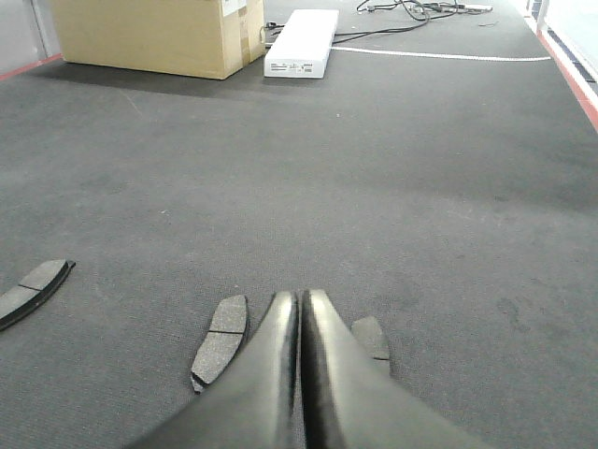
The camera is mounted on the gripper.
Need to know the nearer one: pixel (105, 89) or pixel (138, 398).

pixel (138, 398)

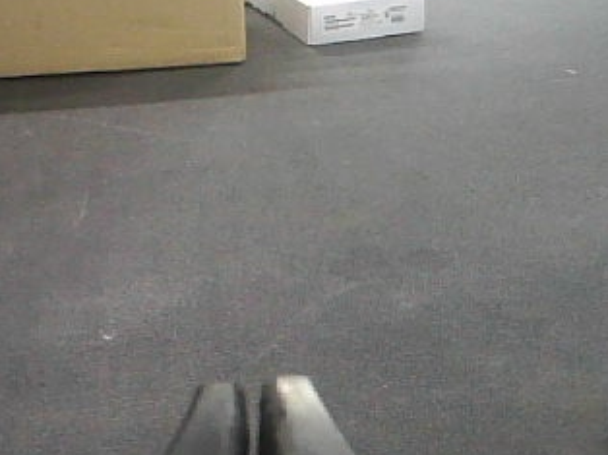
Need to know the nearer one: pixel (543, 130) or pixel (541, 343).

pixel (541, 343)

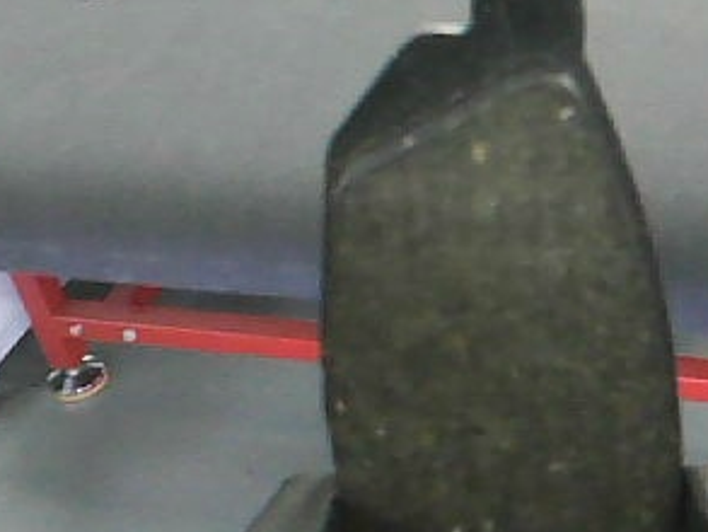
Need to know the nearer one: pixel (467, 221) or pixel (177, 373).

pixel (467, 221)

